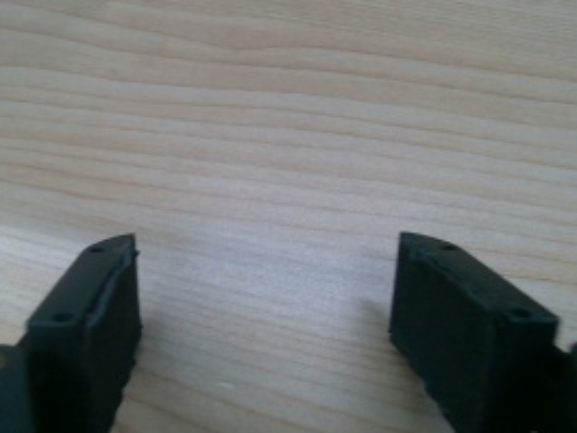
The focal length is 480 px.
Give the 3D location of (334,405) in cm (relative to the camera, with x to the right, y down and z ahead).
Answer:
(0.9, 4.0, 10.0)

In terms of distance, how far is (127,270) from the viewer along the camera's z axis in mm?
80

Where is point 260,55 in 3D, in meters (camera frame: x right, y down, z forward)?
(-0.010, -0.053, 0.158)

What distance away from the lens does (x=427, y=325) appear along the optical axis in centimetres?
8.2

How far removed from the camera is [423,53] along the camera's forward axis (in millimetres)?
166

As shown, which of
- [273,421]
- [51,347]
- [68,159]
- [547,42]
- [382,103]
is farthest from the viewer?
[547,42]

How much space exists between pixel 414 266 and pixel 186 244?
0.057 m

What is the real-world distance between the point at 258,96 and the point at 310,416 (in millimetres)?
94

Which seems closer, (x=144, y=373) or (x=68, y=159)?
(x=144, y=373)

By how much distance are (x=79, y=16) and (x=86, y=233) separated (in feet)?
0.298

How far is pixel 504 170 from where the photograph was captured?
5.56 inches

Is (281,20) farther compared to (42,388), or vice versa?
(281,20)

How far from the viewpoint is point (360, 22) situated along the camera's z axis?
0.172 m

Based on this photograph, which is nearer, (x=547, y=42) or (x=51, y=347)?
(x=51, y=347)

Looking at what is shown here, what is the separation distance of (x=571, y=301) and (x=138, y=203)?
0.109 m

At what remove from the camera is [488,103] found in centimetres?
15.6

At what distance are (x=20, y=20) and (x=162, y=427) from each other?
14.6cm

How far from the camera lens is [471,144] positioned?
5.73 inches

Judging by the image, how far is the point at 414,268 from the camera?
0.086 metres

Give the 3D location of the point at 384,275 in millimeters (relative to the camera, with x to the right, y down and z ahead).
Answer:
(23, 14, 119)

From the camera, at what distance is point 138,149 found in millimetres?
131

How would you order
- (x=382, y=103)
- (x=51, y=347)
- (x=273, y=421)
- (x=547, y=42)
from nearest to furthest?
(x=51, y=347)
(x=273, y=421)
(x=382, y=103)
(x=547, y=42)
